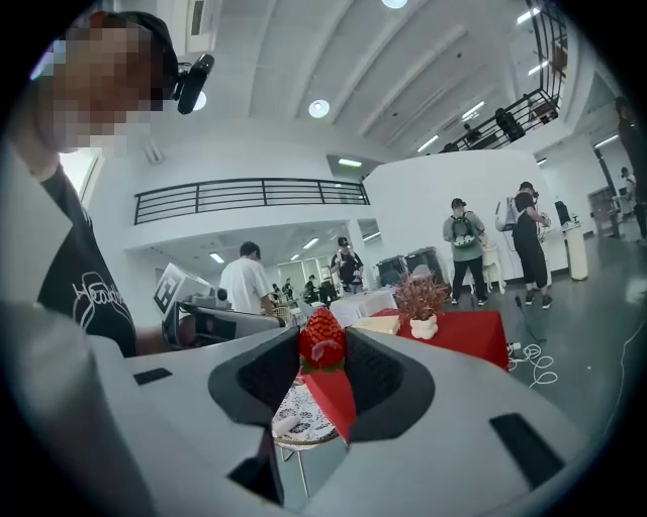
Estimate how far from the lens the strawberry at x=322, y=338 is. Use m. Approx. 0.09 m.
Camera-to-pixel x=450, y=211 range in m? Approx. 2.43 m.
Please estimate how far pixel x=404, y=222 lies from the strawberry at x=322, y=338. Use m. Approx. 3.92 m.
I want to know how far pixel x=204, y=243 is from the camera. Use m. Approx. 3.09 m.
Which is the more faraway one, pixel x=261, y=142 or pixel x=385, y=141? Pixel x=385, y=141.
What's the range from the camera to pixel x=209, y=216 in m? Approx. 2.67 m.
